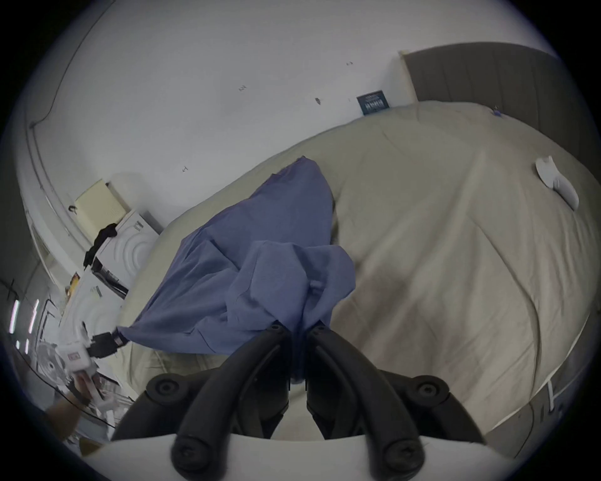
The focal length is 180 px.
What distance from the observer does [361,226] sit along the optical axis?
25.5cm

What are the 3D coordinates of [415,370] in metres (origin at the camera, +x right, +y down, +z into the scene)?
(0.100, 0.113, 0.106)

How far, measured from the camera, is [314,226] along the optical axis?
0.891 ft

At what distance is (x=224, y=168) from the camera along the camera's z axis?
1037 mm

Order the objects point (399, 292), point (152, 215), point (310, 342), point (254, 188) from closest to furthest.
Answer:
point (310, 342)
point (399, 292)
point (254, 188)
point (152, 215)

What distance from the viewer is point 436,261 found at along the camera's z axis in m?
0.163

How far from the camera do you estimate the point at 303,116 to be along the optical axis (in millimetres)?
857

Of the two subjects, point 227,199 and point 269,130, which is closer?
point 227,199

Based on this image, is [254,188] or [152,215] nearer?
[254,188]

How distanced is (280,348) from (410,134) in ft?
1.849

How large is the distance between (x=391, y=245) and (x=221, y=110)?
3.719 ft

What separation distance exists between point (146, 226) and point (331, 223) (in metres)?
1.575

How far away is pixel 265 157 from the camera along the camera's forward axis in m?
1.012

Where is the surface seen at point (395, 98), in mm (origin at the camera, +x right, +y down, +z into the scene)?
(568, -856, 744)

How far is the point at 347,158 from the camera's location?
0.432 metres

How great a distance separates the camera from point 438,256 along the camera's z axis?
0.165 meters

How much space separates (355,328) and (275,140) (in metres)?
1.061

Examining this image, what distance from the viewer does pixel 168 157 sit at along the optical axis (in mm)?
938

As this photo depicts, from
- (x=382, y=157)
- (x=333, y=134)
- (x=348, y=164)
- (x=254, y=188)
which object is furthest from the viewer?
(x=333, y=134)

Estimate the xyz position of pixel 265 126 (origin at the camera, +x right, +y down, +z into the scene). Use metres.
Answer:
(-0.206, -0.666, 0.885)

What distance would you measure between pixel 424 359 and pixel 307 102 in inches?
44.29

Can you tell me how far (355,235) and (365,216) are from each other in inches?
1.65
